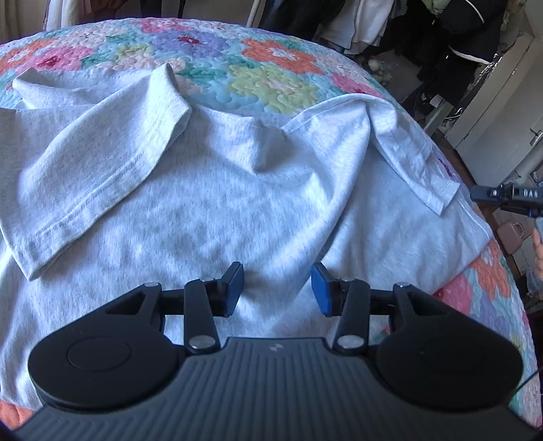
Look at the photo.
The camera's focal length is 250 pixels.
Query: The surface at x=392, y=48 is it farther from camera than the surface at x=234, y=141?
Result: Yes.
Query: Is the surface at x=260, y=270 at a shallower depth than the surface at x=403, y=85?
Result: Yes.
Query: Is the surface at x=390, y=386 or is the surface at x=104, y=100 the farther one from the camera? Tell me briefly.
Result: The surface at x=104, y=100, I'd say.
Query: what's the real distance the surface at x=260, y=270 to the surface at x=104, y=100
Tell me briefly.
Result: I get 19.0 centimeters.
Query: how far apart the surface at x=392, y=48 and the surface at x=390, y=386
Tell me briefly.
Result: It comes to 140.5 centimeters.
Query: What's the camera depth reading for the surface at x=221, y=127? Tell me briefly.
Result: It's about 20.4 centimeters away.
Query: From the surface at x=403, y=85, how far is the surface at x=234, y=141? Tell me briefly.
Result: Straight line: 158.3 centimeters.
